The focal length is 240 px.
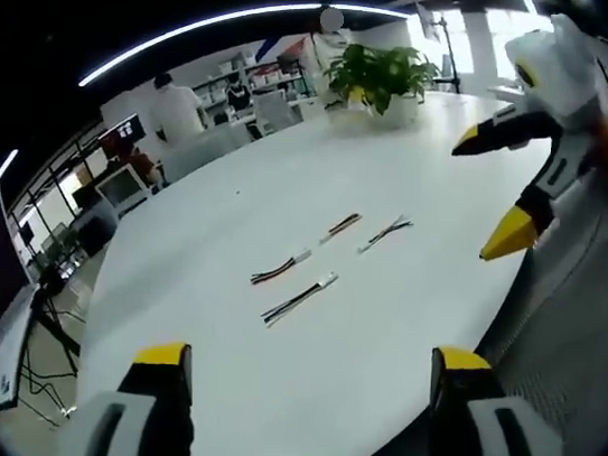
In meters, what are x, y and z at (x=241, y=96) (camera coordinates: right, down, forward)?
(-1.078, -2.218, 3.460)

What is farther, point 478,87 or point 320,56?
point 478,87

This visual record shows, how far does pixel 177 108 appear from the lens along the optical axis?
6.407 feet

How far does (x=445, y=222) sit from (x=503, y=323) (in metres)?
0.18

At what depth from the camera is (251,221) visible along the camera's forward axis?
1.508 feet

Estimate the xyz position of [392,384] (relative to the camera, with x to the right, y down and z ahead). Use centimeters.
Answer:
(7.4, 13.3, 15.8)

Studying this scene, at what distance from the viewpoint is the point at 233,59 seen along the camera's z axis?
173.31 inches

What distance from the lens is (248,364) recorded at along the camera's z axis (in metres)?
0.21

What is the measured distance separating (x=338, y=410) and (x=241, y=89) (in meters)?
4.34

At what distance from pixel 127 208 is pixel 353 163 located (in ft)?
7.12

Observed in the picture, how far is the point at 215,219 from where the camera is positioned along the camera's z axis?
1.705 ft

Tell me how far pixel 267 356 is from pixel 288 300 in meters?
0.07

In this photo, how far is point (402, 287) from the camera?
0.24 m

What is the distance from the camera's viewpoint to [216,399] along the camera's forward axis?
18.3cm

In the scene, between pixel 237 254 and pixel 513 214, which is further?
pixel 237 254

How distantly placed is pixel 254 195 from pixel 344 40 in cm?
147.5

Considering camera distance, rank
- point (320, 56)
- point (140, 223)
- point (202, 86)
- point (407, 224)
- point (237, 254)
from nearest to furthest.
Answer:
point (407, 224) < point (237, 254) < point (140, 223) < point (320, 56) < point (202, 86)

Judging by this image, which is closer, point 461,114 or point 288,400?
point 288,400

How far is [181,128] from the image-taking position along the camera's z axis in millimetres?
2022

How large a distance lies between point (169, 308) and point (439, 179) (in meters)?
0.53

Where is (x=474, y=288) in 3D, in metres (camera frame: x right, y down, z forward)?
(0.186, 0.065, 0.204)

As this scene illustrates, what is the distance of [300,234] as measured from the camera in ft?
1.23

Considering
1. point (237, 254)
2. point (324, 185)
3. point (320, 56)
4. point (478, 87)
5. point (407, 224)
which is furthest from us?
point (478, 87)
